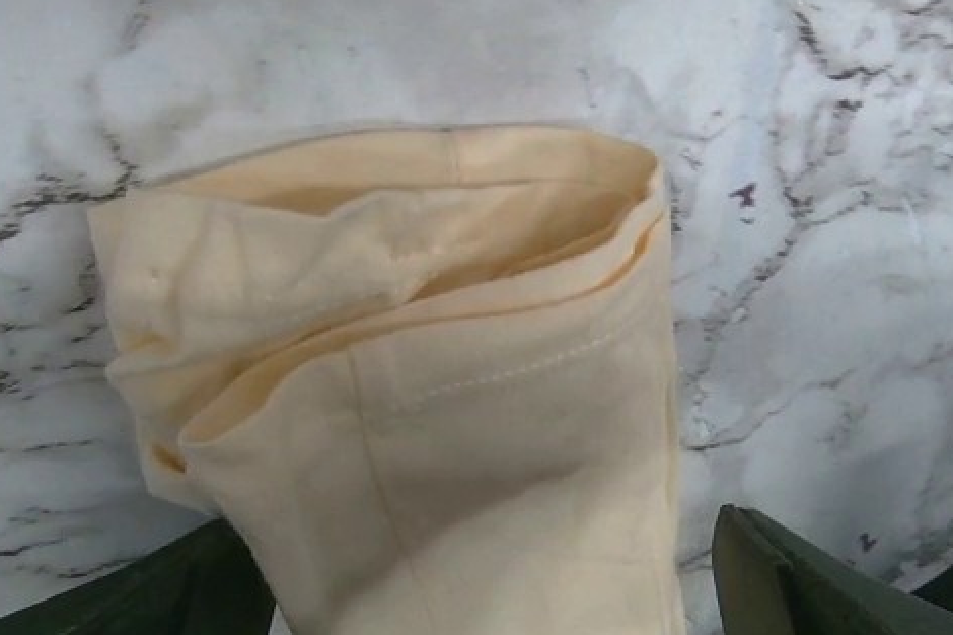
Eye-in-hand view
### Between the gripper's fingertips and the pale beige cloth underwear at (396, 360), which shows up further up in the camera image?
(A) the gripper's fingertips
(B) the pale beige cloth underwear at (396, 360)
B

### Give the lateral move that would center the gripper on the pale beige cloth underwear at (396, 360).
left: 0.6 in

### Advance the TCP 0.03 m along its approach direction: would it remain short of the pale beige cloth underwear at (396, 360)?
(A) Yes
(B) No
B

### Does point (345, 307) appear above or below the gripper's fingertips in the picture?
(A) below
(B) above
B

